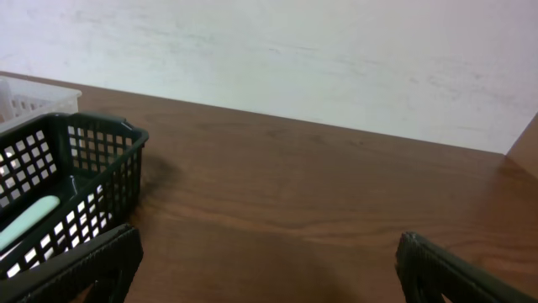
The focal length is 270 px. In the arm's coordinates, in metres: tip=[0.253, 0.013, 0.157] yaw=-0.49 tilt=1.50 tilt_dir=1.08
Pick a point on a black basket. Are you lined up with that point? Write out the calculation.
Black basket: at (92, 144)
Going straight down, the gripper lands: below the picture
Gap right in the picture ≈ -0.215 m
Gap up in the picture ≈ 0.237 m
Picture right, in the arm's axes = (cos(yaw), sin(yaw)) = (cos(-0.49), sin(-0.49)) = (0.882, -0.471)
Picture up, in the arm's axes = (-sin(yaw), cos(yaw)) = (0.471, 0.882)
Move = gap right · picture right + gap up · picture up = -0.215 · (0.882, -0.471) + 0.237 · (0.471, 0.882) = (-0.078, 0.310) m
Target = tip + move = (0.253, 0.013) + (-0.078, 0.310) = (0.175, 0.323) m
Distance to move = √((-0.078)² + 0.310²) = 0.320 m
Lined up (within 0.02 m)? 0.320 ≥ 0.02, so no
